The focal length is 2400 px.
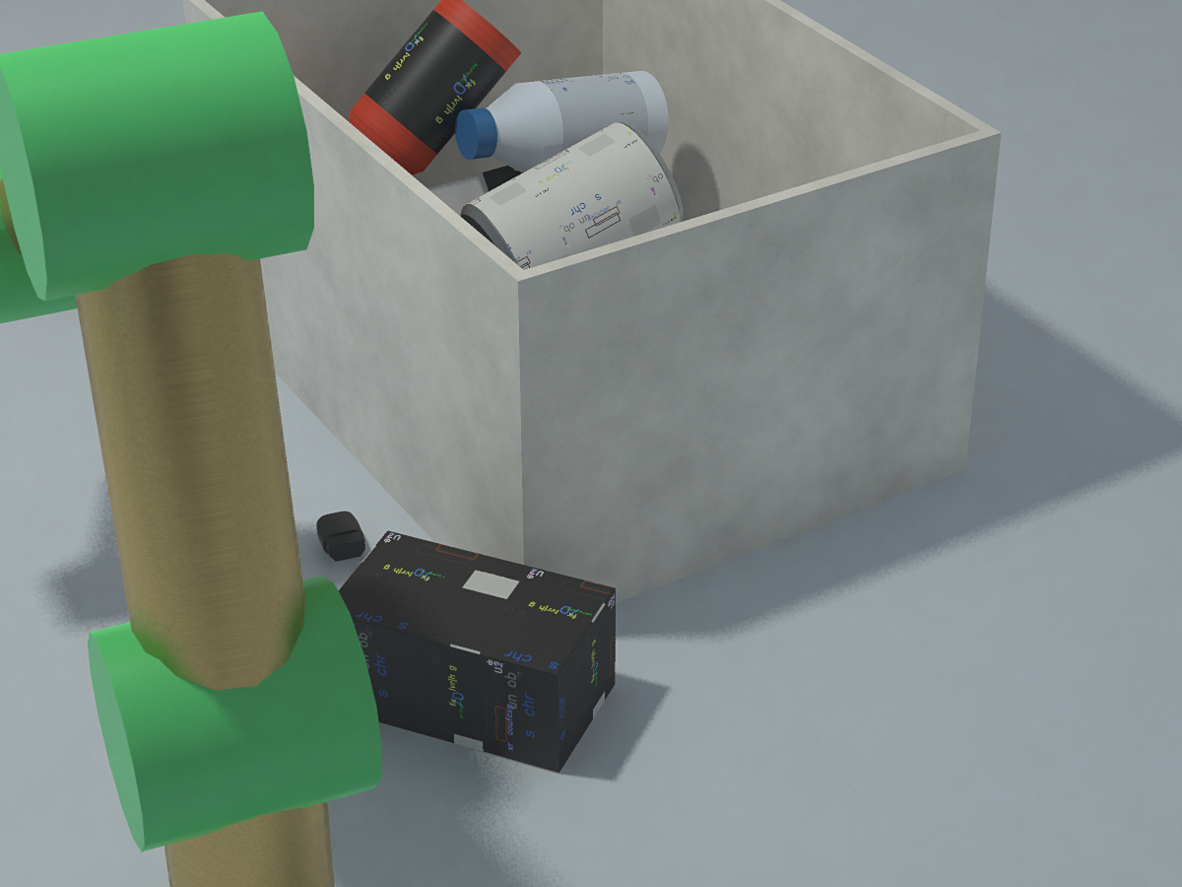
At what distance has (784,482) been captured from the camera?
1330 mm

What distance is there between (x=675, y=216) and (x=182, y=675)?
21.92 inches

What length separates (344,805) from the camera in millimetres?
1172

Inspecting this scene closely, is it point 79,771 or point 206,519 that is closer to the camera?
point 206,519

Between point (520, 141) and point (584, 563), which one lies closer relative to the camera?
point (584, 563)

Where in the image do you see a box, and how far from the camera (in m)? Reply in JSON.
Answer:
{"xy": [483, 648], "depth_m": 1.171}

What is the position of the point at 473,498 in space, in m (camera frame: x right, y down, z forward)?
(-0.063, 0.029, 1.284)

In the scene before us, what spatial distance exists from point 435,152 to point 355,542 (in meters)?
0.27

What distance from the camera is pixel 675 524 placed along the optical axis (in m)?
1.30

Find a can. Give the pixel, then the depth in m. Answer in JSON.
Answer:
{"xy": [579, 199], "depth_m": 1.335}

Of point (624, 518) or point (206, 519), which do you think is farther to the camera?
point (624, 518)

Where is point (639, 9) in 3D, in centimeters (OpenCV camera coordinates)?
(3.2, -28.2, 155.9)

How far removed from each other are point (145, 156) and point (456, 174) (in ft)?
2.69

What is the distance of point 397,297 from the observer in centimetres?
129.1

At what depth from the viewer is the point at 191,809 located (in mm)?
891

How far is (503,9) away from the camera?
61.35 inches

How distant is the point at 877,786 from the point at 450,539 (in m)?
0.29

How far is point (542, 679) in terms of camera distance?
1161 millimetres

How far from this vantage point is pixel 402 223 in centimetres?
125.6
